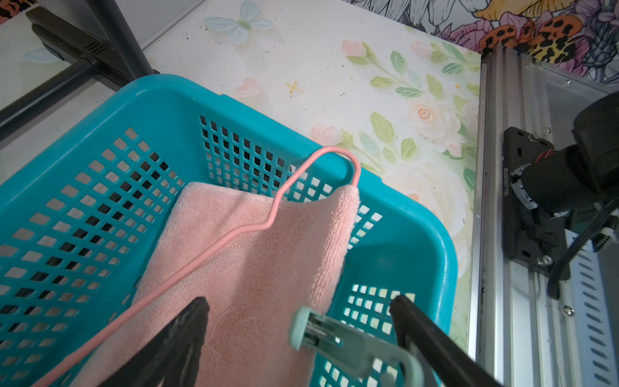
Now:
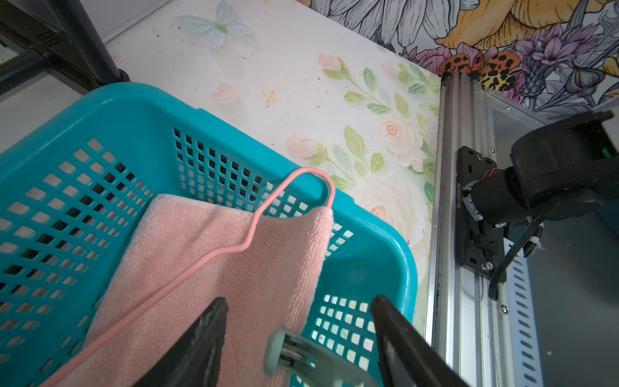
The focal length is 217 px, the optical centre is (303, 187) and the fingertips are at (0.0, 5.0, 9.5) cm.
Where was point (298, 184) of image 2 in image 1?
[321, 164]
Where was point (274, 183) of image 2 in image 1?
[297, 165]
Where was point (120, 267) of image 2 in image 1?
[156, 250]
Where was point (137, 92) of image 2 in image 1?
[166, 83]
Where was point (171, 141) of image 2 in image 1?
[198, 129]
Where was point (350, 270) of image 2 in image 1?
[380, 257]
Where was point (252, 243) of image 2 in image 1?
[276, 224]
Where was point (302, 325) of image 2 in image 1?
[327, 305]
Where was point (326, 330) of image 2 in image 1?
[355, 319]
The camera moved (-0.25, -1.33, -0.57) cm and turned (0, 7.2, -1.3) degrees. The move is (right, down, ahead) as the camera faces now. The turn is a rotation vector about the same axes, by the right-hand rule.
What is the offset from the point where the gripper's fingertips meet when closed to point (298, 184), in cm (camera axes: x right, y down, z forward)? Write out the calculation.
In image 1: (321, 164)
Lens distortion: small, but non-square pixels can throw off triangulation
Depth by eye ≈ 16.8 cm
Right of the camera = (x − centre x) × depth / focal length = (298 − 303) × 16.8 / 217 = -0.4 cm
Down from the camera = (y − centre y) × depth / focal length = (184 − 187) × 16.8 / 217 = -0.2 cm
Offset = (right, down, depth) − fingertips = (-0.4, -0.2, 16.8) − (0.0, 5.0, 9.5) = (-0.4, -5.2, 7.3) cm
If I closed now, would that point be between the fingertips? no
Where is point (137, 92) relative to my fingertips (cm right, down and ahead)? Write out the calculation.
In image 1: (166, 83)
Lens distortion: small
Corrected for the turn = (166, 83) rotated by (0, -7.2, 1.3) degrees = (127, 69)
Shift in y = 69 − 92 = -23 px
Pixels from centre = 69 − 187 = -118 px
Depth = (focal length × move down − pixels from centre × move ahead) / shift = (217 × (-1.33) − (-118) × (-0.57)) / (-23) = (-288.61 − 67.26) / (-23) = -355.87 / (-23) = 15.5 cm
Right of the camera ≈ -11.8 cm
Down from the camera ≈ -6.3 cm
Offset = (right, down, depth) − fingertips = (-11.8, -6.3, 15.5) − (0.0, 5.0, 9.5) = (-11.8, -11.3, 6.0) cm
If I closed now, would that point be between the fingertips? no
